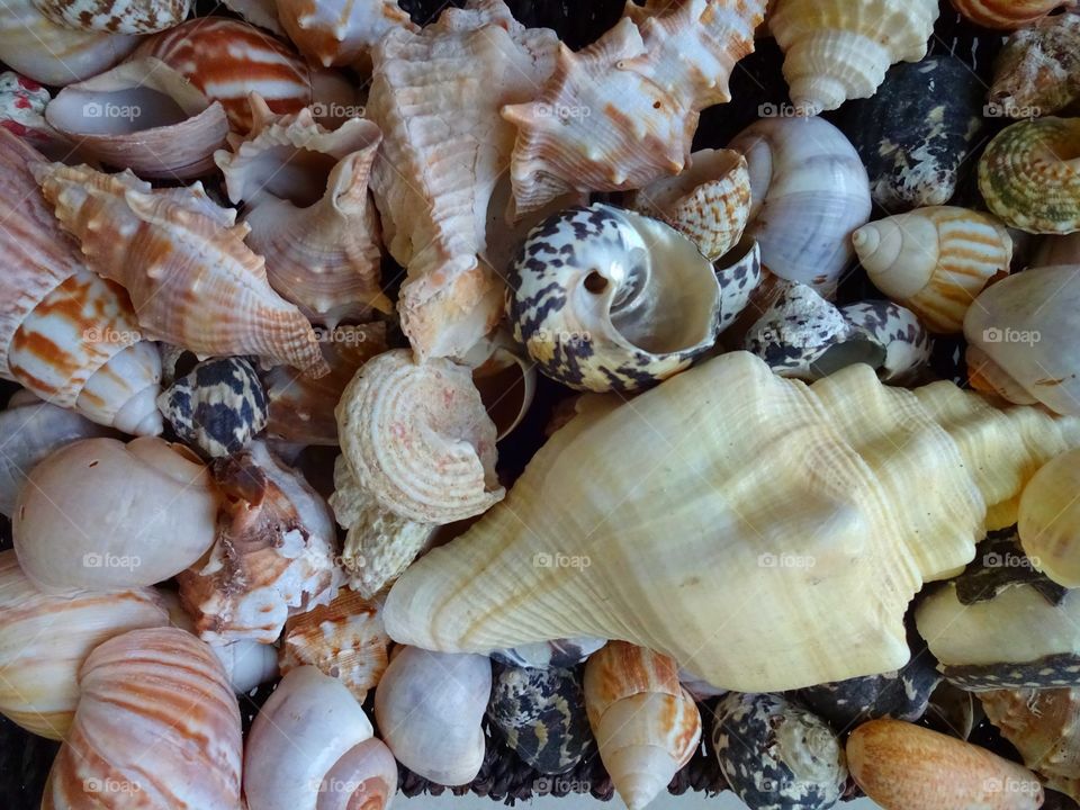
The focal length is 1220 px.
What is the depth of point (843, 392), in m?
0.305
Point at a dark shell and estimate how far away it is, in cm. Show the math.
Position in the image: (917, 132)
Endpoints: (881, 206), (953, 57)
Size in the image = sqrt((953 - 881)^2 + (206 - 57)^2) = 165 px
True size: about 4.4 cm
Depth = focal length * true size / size in the image = 1220 * 4.4 / 165 = 32.5 cm
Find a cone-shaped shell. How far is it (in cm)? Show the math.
Position in the image: (935, 260)
Endpoints: (858, 258), (1010, 262)
Size in the image = sqrt((1010 - 858)^2 + (262 - 258)^2) = 152 px
True size: about 4.0 cm
Depth = focal length * true size / size in the image = 1220 * 4.0 / 152 = 32.1 cm
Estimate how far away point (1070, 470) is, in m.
0.293
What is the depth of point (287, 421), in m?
0.324
